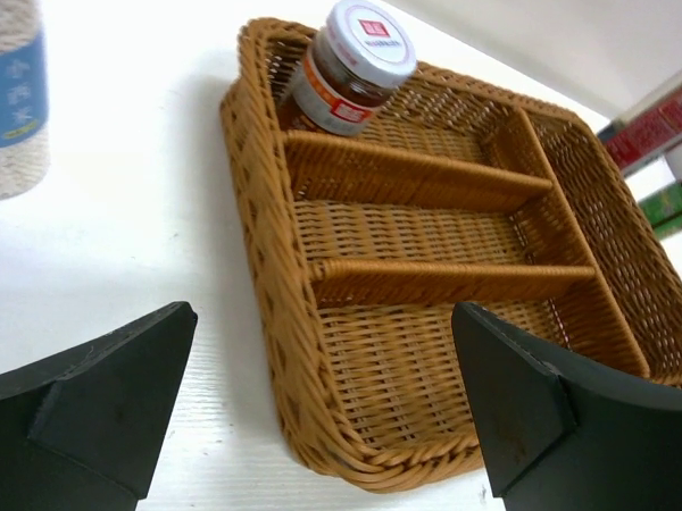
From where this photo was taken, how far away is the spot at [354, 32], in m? Close to 0.255 metres.
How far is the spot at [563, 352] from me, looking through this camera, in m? The spot at [563, 352] sits about 0.096 metres away.
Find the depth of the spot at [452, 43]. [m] About 0.559 metres from the camera.
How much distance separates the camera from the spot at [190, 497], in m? It's roughly 0.200 metres from the lens.
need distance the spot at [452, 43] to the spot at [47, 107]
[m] That's roughly 0.491 metres.
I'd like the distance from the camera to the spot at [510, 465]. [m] Close to 0.100 metres.
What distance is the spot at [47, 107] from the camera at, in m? Looks like 0.206 metres.
